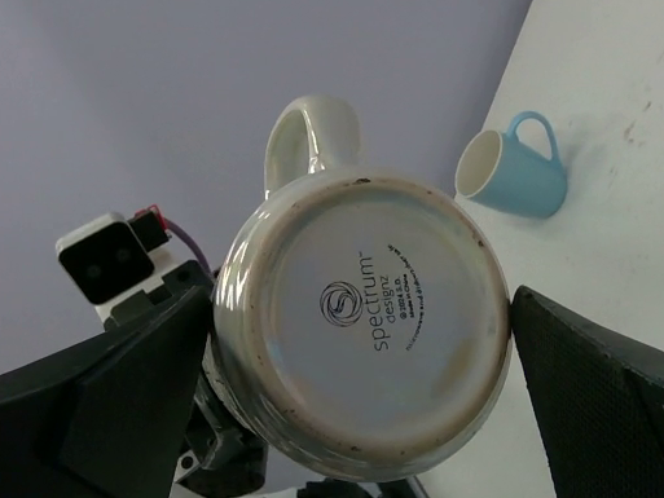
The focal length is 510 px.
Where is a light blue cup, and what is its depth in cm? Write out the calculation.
Position in the image: (504, 175)
Edges: (469, 145), (566, 177)
Apparent size = √((566 − 469)² + (177 − 145)²) = 102 px
True size ≈ 11.2 cm
Depth = focal length × true size ÷ apparent size = 510 × 11.2 ÷ 102 = 56.0 cm
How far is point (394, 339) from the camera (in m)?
0.127
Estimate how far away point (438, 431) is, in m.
0.122
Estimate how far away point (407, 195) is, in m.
0.135
